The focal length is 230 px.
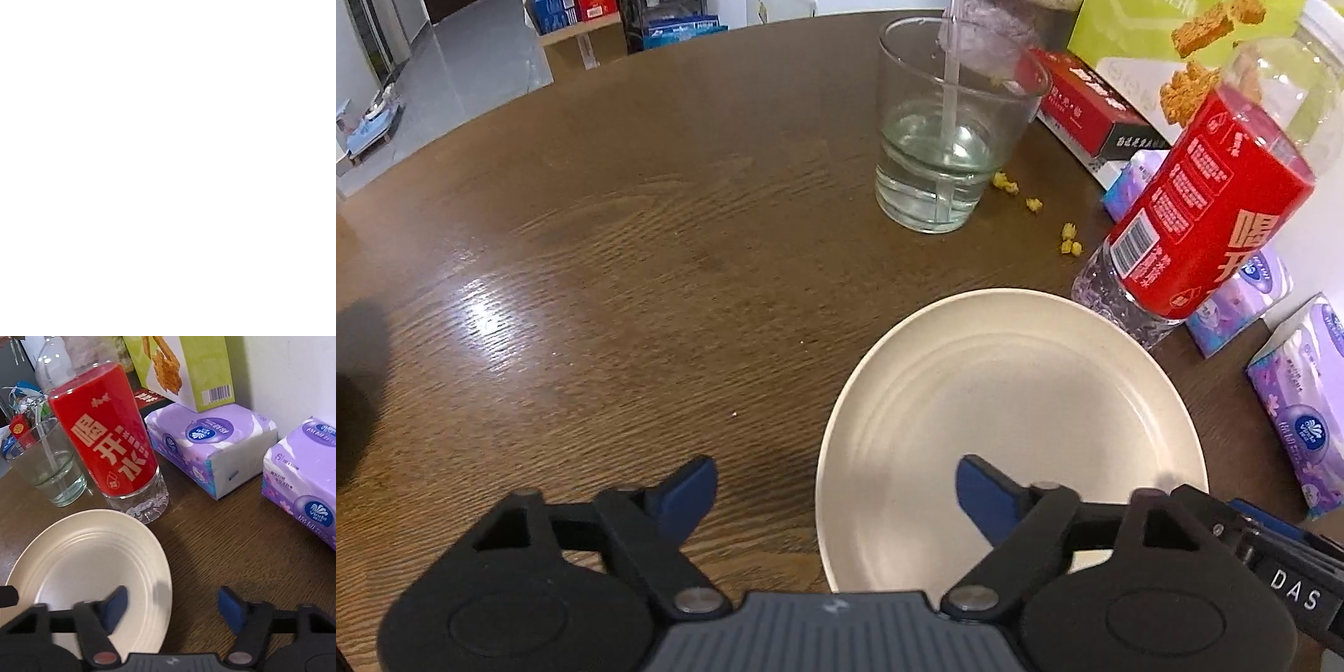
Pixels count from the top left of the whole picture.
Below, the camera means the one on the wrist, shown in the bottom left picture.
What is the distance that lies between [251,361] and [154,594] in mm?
258

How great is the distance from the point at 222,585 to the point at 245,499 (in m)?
0.09

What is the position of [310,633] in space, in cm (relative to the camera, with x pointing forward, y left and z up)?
(5.4, -4.5, -3.9)

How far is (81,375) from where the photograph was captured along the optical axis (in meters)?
0.13

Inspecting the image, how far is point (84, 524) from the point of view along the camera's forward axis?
227mm

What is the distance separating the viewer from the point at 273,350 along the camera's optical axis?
0.18 m

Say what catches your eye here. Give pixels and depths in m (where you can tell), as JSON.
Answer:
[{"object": "red-labelled water bottle", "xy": [105, 443]}, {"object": "cream plate", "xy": [87, 561], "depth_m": 0.209}, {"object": "straw", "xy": [45, 444], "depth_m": 0.224}, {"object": "green snack box", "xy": [182, 353], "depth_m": 0.185}]

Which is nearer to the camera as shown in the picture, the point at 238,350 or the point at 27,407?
the point at 238,350

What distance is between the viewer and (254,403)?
252mm

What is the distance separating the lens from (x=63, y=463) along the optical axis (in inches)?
10.12

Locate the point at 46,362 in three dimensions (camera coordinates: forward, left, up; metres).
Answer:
(0.117, 0.081, 0.098)

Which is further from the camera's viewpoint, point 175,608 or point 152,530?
point 152,530

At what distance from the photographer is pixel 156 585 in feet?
0.53

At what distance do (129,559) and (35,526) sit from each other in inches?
7.05

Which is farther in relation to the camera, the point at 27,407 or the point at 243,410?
the point at 27,407

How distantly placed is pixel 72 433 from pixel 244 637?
15.9cm

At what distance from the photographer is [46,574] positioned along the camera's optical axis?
0.21 meters

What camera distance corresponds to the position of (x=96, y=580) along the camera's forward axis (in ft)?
0.63
